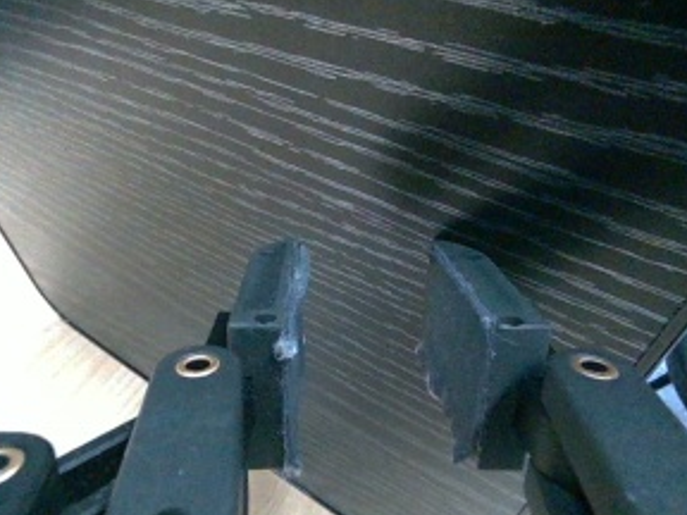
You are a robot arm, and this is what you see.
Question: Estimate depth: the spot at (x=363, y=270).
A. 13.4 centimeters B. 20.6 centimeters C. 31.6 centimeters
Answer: A

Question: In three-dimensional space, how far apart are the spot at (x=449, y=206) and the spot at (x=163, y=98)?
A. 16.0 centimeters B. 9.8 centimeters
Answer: B

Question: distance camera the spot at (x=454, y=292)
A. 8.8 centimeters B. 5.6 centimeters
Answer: A

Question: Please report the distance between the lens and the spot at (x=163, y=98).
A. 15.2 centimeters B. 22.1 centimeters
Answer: A

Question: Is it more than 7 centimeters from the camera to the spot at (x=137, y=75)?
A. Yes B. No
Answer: A

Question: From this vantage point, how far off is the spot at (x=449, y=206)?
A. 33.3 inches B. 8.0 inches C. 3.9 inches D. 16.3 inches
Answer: C

